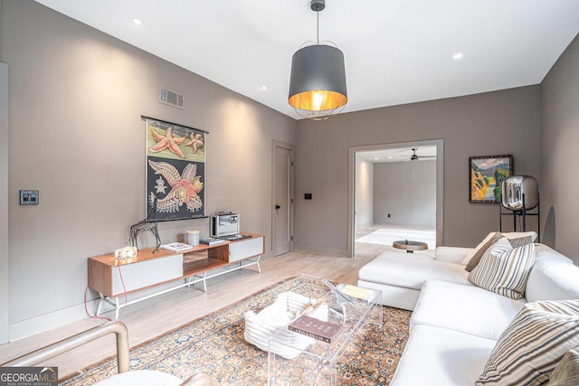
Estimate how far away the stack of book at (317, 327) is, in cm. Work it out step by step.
Edges: (292, 321), (338, 335)
Real size ≈ 30.1 cm
Apparent size = √((338 − 292)² + (335 − 321)²) = 48 px
Focal length ≈ 280 px
Distance from the camera = focal length × real size / apparent size = 280 × 30.1 / 48 = 175.6 cm
